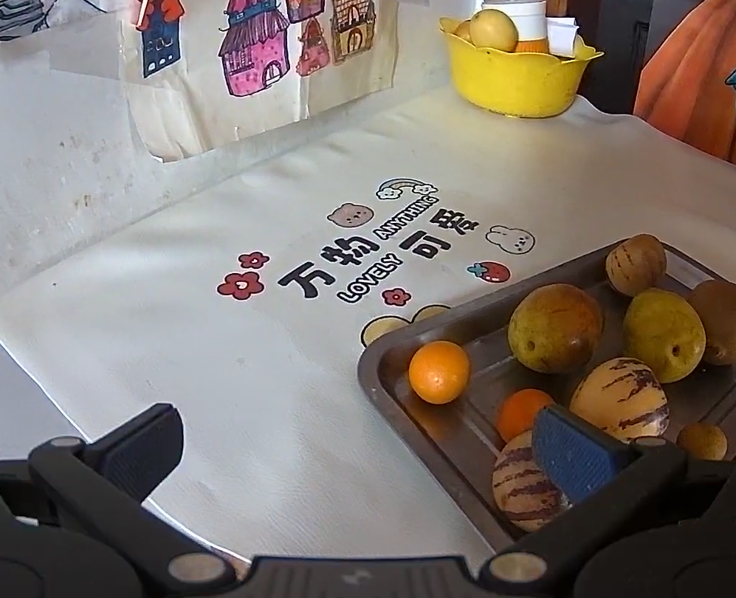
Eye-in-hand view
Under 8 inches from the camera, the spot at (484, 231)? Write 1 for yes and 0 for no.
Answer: 0
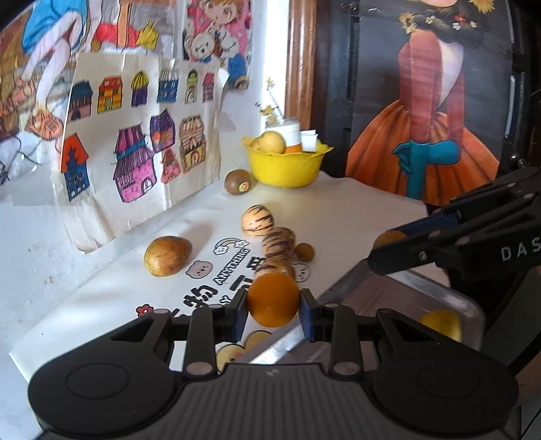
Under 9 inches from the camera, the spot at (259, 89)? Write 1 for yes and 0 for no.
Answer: 0
